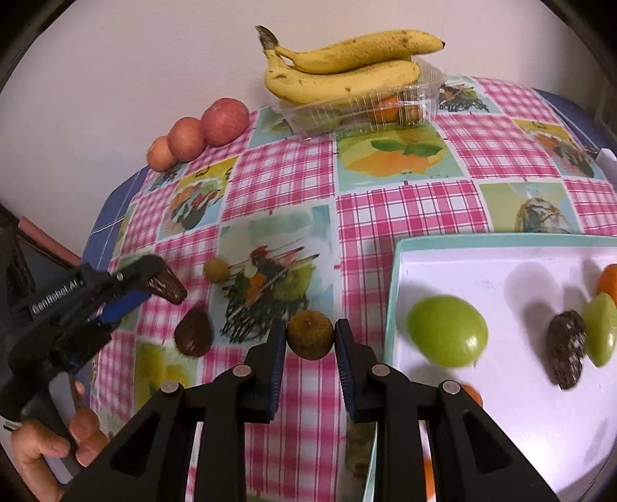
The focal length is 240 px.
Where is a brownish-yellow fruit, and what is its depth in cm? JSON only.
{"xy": [309, 328], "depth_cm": 10.9}
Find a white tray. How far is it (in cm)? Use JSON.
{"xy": [434, 265], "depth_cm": 14.8}
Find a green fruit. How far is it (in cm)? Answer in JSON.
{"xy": [446, 328], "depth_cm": 10.2}
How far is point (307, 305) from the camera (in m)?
0.174
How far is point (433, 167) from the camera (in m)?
0.176
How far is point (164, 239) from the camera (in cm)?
27.3
